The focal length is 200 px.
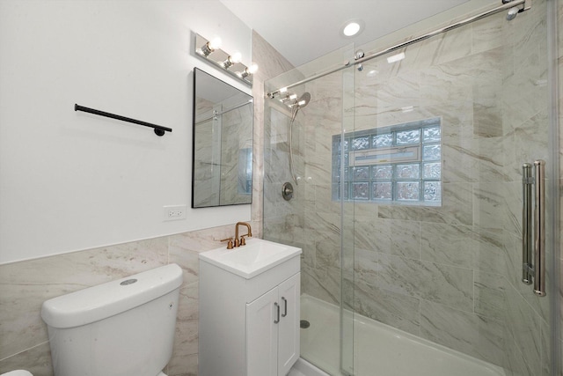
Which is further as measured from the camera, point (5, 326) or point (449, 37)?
point (449, 37)

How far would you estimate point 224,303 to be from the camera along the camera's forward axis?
1023 millimetres

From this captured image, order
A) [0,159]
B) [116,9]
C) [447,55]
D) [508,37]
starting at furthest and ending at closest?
[447,55] → [508,37] → [116,9] → [0,159]

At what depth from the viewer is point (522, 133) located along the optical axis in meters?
1.06

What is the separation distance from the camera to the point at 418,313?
5.16ft

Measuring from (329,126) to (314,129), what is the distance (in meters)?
0.15

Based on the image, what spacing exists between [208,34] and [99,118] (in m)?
0.86

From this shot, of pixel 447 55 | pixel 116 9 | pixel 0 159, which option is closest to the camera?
pixel 0 159

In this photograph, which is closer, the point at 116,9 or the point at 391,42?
the point at 116,9

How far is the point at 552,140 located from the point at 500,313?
118cm

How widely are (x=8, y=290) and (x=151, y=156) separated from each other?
2.16 feet

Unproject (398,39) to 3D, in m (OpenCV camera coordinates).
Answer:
(0.98, -1.25, 1.67)

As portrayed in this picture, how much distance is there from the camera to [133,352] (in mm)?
758

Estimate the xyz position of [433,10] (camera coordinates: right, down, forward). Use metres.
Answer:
(1.10, -1.29, 1.44)

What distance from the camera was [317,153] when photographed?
183 centimetres

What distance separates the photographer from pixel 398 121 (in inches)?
64.2

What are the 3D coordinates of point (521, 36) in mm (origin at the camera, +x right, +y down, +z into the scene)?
(1307, -825, 1083)

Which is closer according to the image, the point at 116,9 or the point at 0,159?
the point at 0,159

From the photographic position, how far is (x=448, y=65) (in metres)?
1.45

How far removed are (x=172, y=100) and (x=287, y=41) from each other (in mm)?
1239

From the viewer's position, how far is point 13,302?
2.20ft

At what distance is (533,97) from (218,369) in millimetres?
2089

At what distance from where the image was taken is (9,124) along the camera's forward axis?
0.67m
